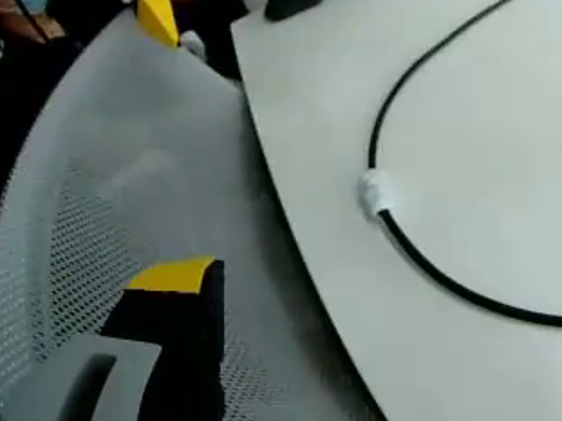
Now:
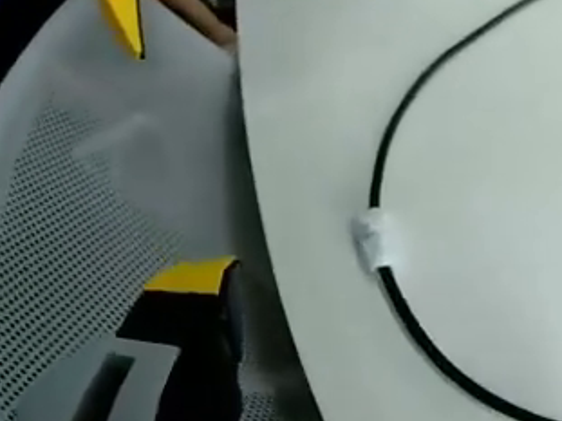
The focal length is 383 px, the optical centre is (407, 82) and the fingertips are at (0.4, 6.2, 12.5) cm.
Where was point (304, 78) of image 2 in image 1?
[303, 96]
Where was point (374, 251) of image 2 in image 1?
[375, 199]
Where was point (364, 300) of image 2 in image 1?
[370, 242]
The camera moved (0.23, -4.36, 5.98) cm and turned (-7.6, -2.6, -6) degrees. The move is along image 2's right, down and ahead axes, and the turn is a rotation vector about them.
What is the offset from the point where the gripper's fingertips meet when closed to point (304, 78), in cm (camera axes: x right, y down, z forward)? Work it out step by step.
In image 1: (303, 96)
Lens distortion: small
With the camera's turn undone = (303, 96) rotated by (7.6, 2.6, 6) degrees = (323, 35)
Shift in y = 35 - 78 = -43 px
Pixels from centre = 35 - 82 = -47 px
Depth = (focal length * move down - pixels from centre * move ahead) / shift = (383 * (-4.36) - (-47) * 5.98) / (-43) = (-1669.88 - (-281.06)) / (-43) = -1388.82 / (-43) = 32.3 cm
Right of the camera: about -9.0 cm
Down from the camera: about -0.3 cm
Offset = (right, down, depth) - fingertips = (-9.0, -0.3, 32.3) - (0.4, 6.2, 12.5) = (-9.4, -6.5, 19.8) cm
Between the fingers? no
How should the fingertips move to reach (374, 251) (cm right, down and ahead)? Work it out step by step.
In image 1: (375, 199)
Lens distortion: large, but it mostly cancels out here
With the camera's turn undone = (375, 199) rotated by (7.6, 2.6, 6) degrees = (384, 142)
Shift in y = 142 - 251 = -109 px
Pixels from centre = 142 - 82 = 60 px
Depth = (focal length * move down - pixels from centre * move ahead) / shift = (383 * (-4.36) - 60 * 5.98) / (-109) = (-1669.88 - 358.8) / (-109) = -2028.68 / (-109) = 18.6 cm
Right of the camera: about -1.7 cm
Down from the camera: about 8.8 cm
Offset = (right, down, depth) - fingertips = (-1.7, 8.8, 18.6) - (0.4, 6.2, 12.5) = (-2.1, 2.6, 6.1) cm
Between the fingers? no
